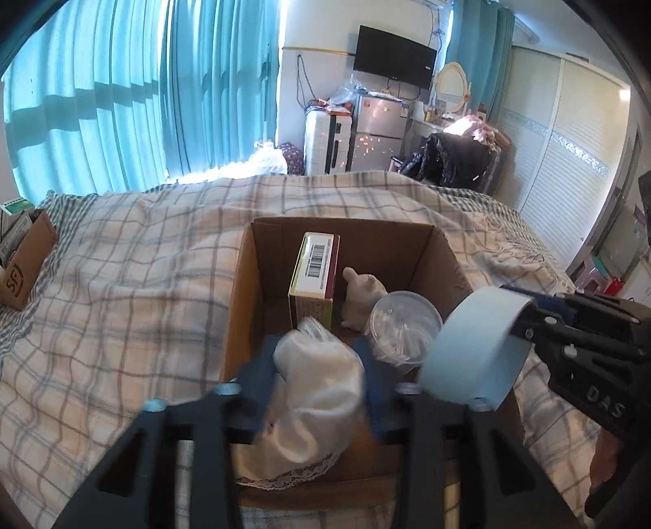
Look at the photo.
> I'd like the distance from the camera to pixel (291, 111). Use m. A rough figure will do. Tell me briefly.
The camera sees pixel (291, 111) at a depth of 1.7 m.
> what is distance between pixel (277, 77) and pixel (267, 260)
Use m. A rough figure will do. Tell me briefly.
The distance from pixel (277, 77) to pixel (267, 260) is 2.1 m.
> Pixel (277, 77) closer than 1.2 m to the lens? (yes/no)
no
